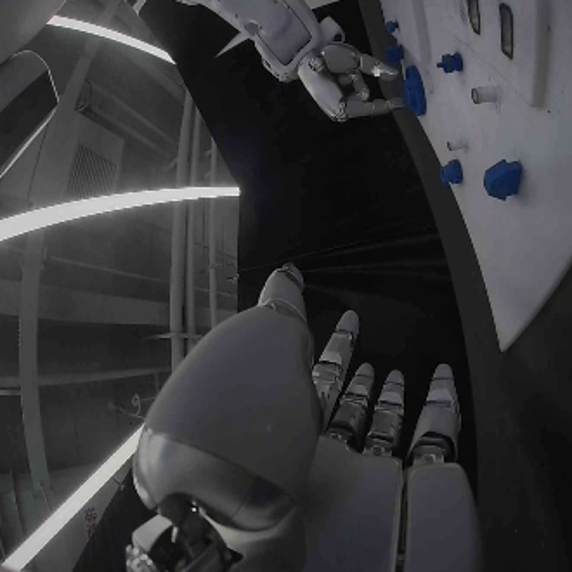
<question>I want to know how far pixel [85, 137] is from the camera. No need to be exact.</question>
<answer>Close to 175 centimetres.</answer>
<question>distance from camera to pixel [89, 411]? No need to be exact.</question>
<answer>175 centimetres from the camera.</answer>
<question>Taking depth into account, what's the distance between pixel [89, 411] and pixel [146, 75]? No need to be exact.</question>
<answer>Somewhere around 339 centimetres.</answer>
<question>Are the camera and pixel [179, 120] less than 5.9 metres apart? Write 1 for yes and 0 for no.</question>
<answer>1</answer>
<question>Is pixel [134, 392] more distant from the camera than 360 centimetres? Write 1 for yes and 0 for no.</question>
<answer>0</answer>
